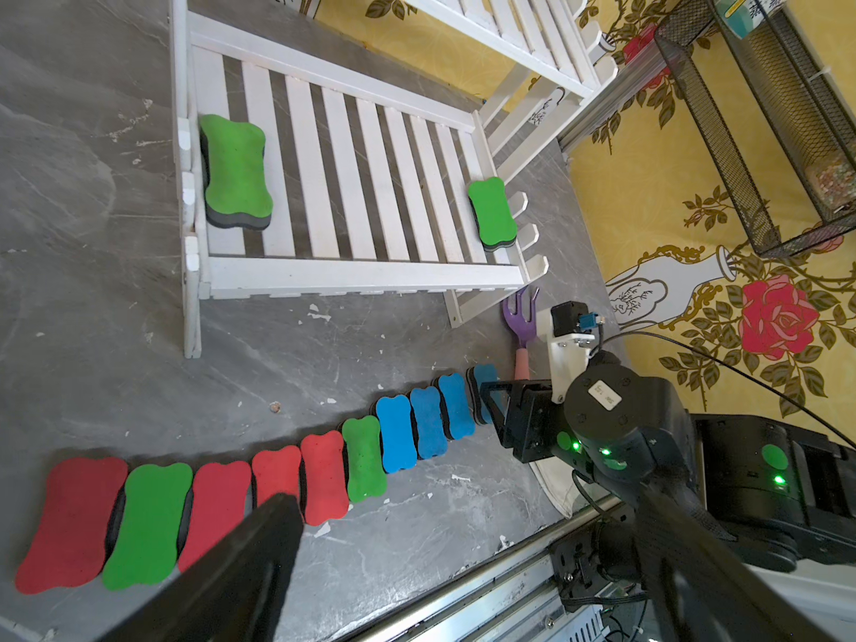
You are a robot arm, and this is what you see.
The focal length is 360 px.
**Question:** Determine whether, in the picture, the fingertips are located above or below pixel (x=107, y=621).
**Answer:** The fingertips appear above pixel (x=107, y=621) in the picture.

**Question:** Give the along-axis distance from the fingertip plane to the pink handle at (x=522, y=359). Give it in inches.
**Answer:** About 14.8in along the axis.

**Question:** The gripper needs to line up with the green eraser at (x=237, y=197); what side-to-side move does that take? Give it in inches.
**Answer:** 5.7in left or so.

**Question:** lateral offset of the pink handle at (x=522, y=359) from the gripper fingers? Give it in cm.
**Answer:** 8.8cm right, roughly.

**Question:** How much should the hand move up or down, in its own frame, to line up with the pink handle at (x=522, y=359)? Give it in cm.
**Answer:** It's 20.9cm down in the gripper's frame.

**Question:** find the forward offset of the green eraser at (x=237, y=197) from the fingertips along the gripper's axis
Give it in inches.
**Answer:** Around 6.8in to go.

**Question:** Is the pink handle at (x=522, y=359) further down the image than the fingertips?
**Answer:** No.

